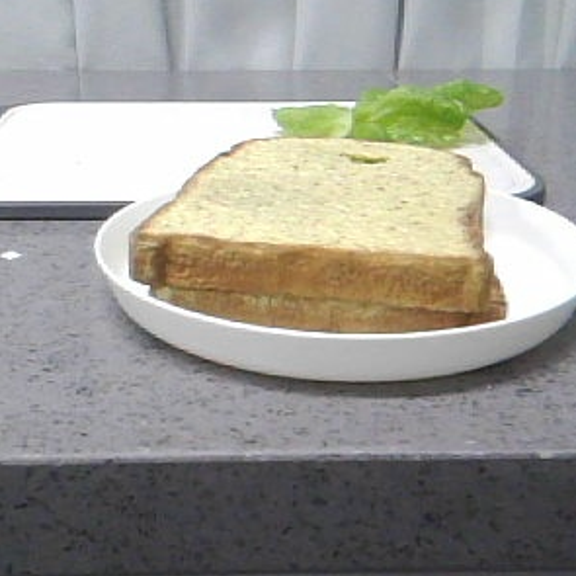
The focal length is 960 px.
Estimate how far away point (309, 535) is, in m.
0.271
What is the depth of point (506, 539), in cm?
27.3
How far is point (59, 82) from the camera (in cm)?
84.7
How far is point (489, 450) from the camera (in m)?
0.264
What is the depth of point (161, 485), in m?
0.263
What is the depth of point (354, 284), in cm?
29.7
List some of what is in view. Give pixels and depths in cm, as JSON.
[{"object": "green lettuce leaf", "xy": [430, 110], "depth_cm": 54.2}, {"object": "white round plate", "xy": [545, 264], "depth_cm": 37.4}]
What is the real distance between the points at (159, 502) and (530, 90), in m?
0.722
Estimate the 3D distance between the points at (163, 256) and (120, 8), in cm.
57.3
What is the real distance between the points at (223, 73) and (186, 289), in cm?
57.9
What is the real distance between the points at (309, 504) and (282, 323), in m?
0.070
